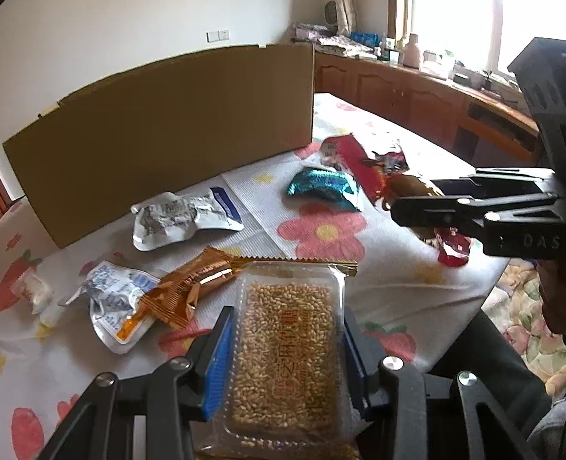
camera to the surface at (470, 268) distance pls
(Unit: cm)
approximately 16.4 centimetres
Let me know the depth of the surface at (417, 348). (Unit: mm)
approximately 126 millimetres
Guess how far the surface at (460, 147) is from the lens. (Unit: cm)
approximately 105.3 centimetres
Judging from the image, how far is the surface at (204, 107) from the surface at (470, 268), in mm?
approximately 256 millimetres
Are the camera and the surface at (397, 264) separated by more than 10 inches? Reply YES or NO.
NO
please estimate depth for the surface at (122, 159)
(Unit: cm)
approximately 18.7 centimetres
